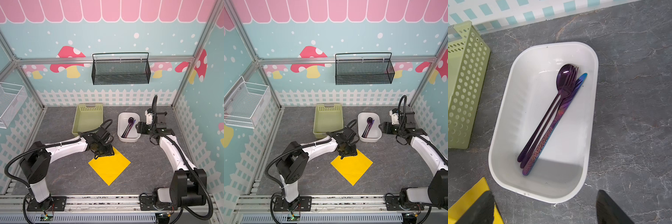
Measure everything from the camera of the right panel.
Relative to my fingers, the utensils at column 557, row 116 is on my right.
The gripper's remaining advance to be level with the utensils at column 557, row 116 is 20 cm.
